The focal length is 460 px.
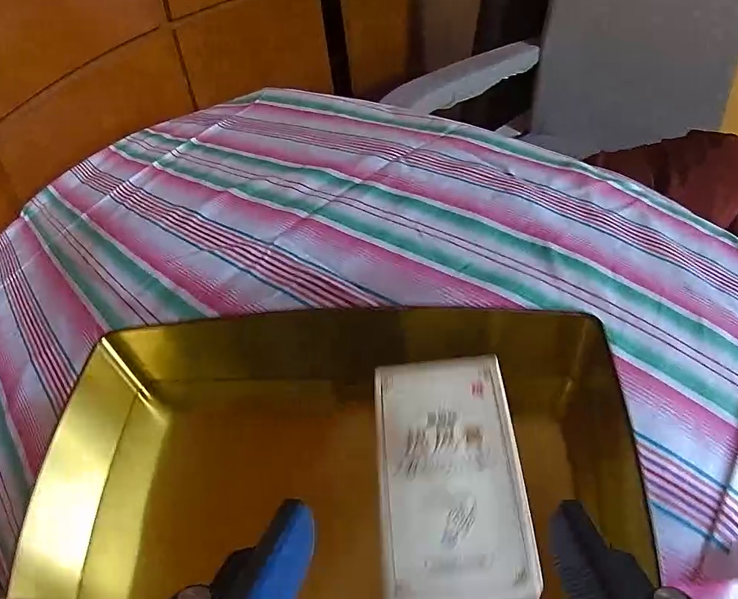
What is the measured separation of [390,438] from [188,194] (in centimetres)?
40.4

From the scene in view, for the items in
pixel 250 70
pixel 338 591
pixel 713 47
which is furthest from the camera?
pixel 250 70

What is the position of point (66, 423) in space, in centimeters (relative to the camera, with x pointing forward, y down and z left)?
(20.4, 5.7, 16.7)

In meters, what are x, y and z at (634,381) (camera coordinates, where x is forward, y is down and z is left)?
(0.219, 0.041, -0.145)

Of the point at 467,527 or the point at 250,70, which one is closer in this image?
the point at 467,527

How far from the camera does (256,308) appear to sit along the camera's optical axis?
0.312 m

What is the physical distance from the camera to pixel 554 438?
0.676ft

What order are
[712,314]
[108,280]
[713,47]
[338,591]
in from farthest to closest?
[713,47] > [108,280] > [712,314] > [338,591]

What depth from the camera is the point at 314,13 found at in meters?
0.939

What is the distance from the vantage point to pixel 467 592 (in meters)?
0.120

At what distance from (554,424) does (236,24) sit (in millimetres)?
961

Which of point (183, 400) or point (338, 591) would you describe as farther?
point (183, 400)

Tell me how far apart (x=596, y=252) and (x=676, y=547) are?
8.25 inches

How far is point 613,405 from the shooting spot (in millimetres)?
163

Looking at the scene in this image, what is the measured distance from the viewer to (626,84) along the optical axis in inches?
27.48

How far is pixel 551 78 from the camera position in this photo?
0.803 m

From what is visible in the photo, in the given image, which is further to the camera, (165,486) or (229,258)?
(229,258)

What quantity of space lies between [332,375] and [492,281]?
0.397 feet

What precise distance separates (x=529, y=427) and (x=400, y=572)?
113 mm

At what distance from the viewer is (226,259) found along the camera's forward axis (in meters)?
0.361

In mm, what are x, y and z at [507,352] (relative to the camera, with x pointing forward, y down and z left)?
(215, 25, -67)

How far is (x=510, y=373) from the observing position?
0.224 m

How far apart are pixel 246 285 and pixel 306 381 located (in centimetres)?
11.2
